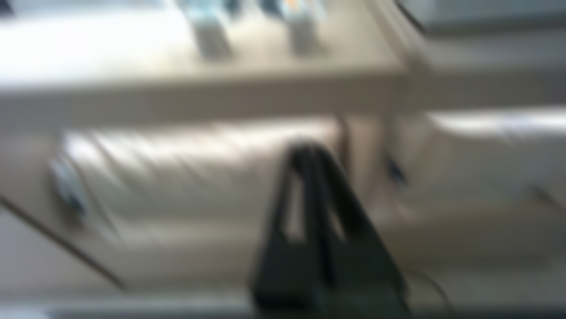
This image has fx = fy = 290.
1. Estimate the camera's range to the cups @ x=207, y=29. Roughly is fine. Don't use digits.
four hundred twenty-eight millimetres
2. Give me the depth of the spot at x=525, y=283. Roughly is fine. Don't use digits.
one thousand eighty-four millimetres
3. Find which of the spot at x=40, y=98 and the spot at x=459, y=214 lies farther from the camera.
the spot at x=459, y=214
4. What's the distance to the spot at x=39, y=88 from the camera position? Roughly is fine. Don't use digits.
four hundred nineteen millimetres
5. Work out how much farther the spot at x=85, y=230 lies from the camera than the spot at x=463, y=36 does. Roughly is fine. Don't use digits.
three hundred forty-six millimetres
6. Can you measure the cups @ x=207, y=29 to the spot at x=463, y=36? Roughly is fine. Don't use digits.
four hundred nineteen millimetres
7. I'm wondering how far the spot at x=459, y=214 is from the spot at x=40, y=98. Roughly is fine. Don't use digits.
one thousand one millimetres
